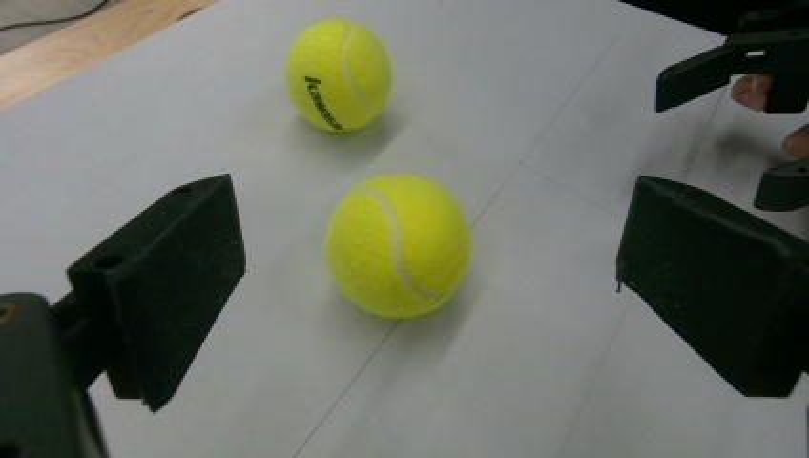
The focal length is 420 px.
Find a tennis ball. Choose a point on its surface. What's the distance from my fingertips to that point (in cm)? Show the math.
Where the fingertips would meet: pixel (422, 211), depth ≈ 10.8 cm
Tennis ball: pixel (397, 233), depth ≈ 16.4 cm
Ahead = object depth - fingertip depth = 16.4 - 10.8 = 5.6 cm
Right of the fingertips ≈ -0.7 cm
Down from the fingertips ≈ 0.6 cm
Total distance = sqrt(ahead^2 + right^2 + down^2) = sqrt(5.6^2 + (-0.7)^2 + 0.6^2) = 5.7 cm
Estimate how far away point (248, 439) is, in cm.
17.5
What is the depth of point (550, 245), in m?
0.238
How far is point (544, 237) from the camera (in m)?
0.241
